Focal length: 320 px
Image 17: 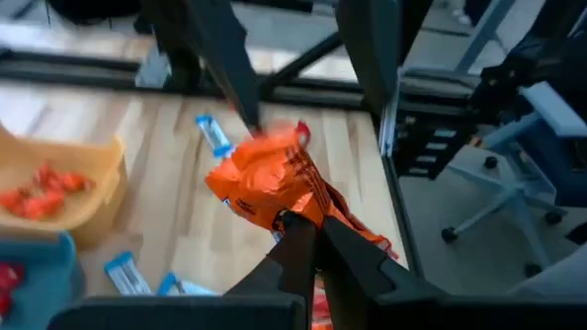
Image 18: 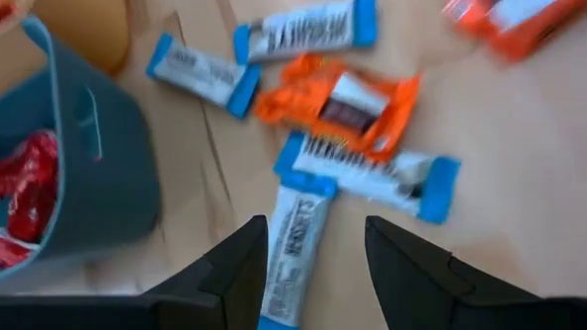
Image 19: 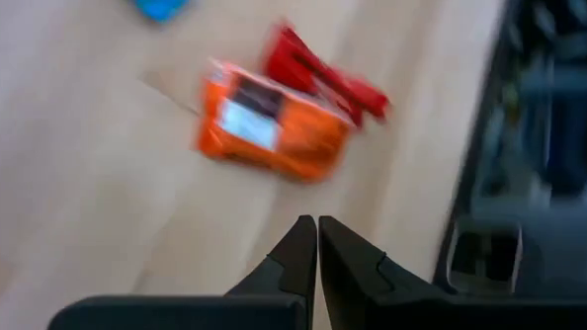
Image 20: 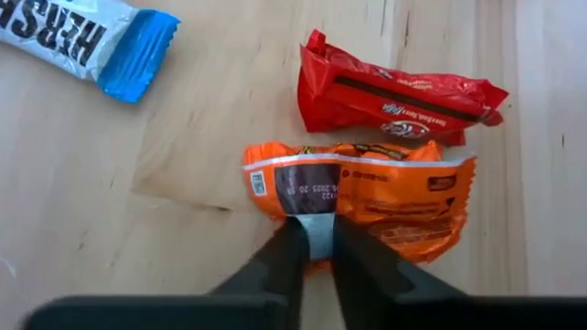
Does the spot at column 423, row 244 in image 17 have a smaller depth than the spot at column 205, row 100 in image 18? no
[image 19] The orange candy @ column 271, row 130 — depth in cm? 16.2 cm
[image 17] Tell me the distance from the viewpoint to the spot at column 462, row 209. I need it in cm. 156.4 cm
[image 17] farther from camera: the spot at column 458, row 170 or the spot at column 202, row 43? the spot at column 458, row 170
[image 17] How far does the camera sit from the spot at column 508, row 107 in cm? 64.2 cm
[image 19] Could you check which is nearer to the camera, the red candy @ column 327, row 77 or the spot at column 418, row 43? the red candy @ column 327, row 77
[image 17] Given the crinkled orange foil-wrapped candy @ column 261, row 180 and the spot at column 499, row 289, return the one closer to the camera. the crinkled orange foil-wrapped candy @ column 261, row 180
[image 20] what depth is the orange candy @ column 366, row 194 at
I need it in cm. 10.0 cm
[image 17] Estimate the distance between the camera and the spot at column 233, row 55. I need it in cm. 10.6 cm
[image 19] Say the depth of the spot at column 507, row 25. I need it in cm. 31.2 cm
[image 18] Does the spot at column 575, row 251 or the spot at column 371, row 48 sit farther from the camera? the spot at column 371, row 48
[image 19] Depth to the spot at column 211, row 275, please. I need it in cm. 16.0 cm
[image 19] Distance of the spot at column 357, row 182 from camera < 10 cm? no
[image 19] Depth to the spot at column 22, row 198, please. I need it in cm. 12.7 cm
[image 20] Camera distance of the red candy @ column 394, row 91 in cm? 11.1 cm
